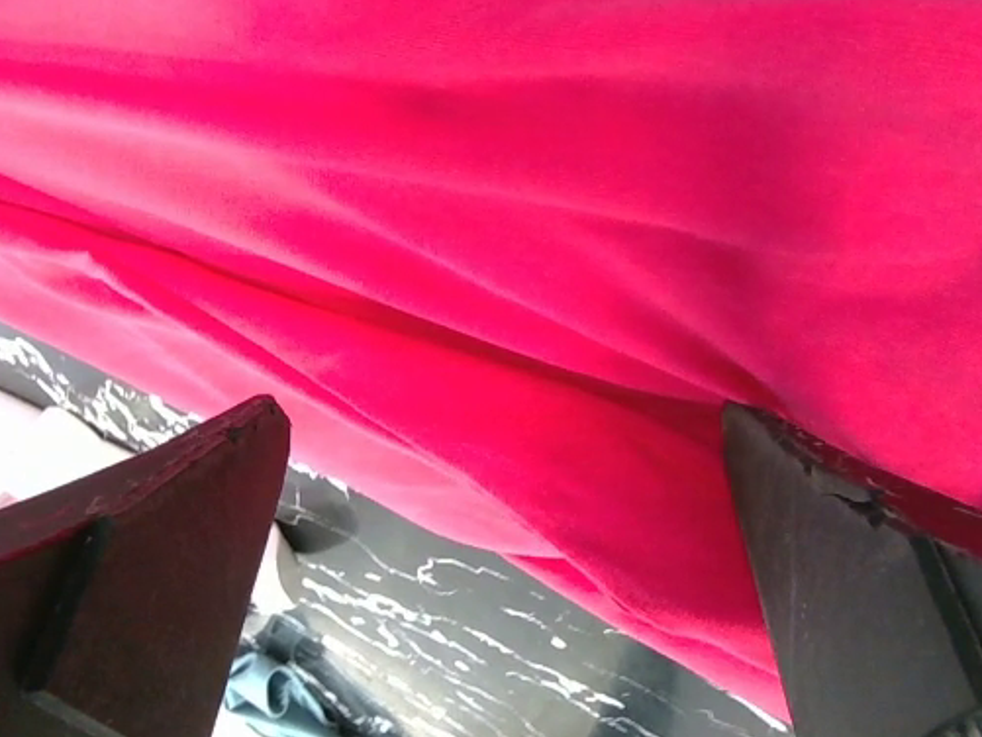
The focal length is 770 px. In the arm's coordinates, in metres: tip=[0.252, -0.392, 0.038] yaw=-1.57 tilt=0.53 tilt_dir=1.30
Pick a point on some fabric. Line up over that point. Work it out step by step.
Fabric: pixel (500, 200)
Going straight down, the gripper lands at: (545, 363)
Offset right in the image ≈ -0.009 m
Offset up in the image ≈ 0.038 m
Image right, in the arm's axes = (cos(yaw), sin(yaw)) = (cos(-1.57), sin(-1.57)) = (0.001, -1.000)
Image up, in the arm's axes = (-sin(yaw), cos(yaw)) = (1.000, 0.001)
Move = offset right × image right + offset up × image up = -0.009 × (0.001, -1.000) + 0.038 × (1.000, 0.001) = (0.038, 0.009) m
Goal = tip + move = (0.252, -0.392) + (0.038, 0.009) = (0.290, -0.383) m
Distance to move = √(0.038² + 0.009²) = 0.039 m
Lined up before moving (within 0.02 m)? 0.039 ≥ 0.02, so no
